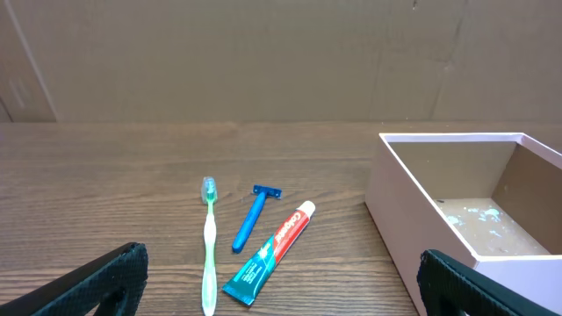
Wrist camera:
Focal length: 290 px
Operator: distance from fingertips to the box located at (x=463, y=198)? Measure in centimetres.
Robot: about 39.2 centimetres
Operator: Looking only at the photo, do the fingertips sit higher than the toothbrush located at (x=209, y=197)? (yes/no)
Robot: no
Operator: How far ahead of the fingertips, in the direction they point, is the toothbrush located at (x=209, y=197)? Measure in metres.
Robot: about 0.242 metres
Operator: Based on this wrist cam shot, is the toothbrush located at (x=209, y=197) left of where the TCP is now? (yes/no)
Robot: yes
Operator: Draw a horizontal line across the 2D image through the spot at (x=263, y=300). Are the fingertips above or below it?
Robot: above
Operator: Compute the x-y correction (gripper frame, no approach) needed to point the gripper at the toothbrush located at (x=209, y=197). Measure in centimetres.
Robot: left 9.4 centimetres; down 13.6 centimetres
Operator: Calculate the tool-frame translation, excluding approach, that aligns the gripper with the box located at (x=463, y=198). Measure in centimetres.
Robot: right 25.3 centimetres; down 15.0 centimetres
